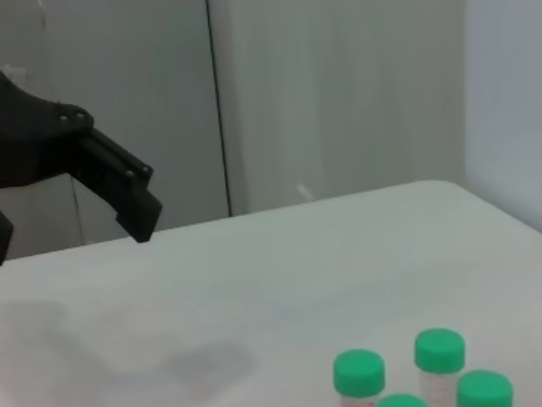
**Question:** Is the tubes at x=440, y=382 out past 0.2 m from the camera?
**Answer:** yep

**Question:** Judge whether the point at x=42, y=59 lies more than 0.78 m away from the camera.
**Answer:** yep

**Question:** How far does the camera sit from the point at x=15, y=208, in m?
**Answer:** ~1.65 m

